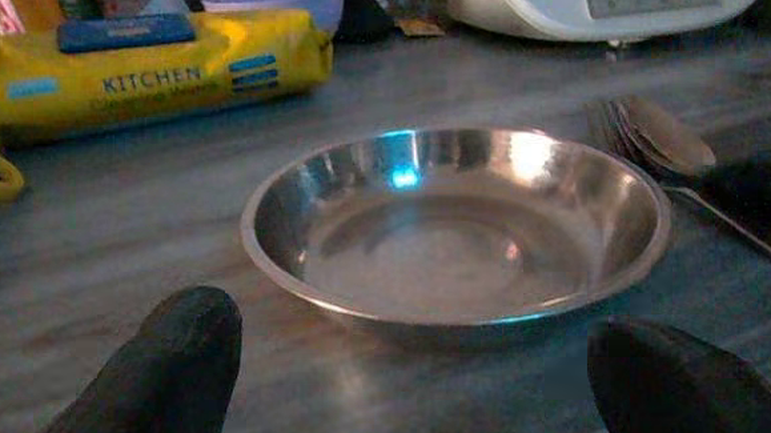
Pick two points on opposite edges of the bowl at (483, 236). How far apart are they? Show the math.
Real size ≈ 14.5 cm
Opposite edges: (243, 236), (667, 236)
Apparent size = 667 − 243 = 424 px
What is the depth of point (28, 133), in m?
0.346
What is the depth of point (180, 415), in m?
0.073
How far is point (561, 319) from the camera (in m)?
0.152
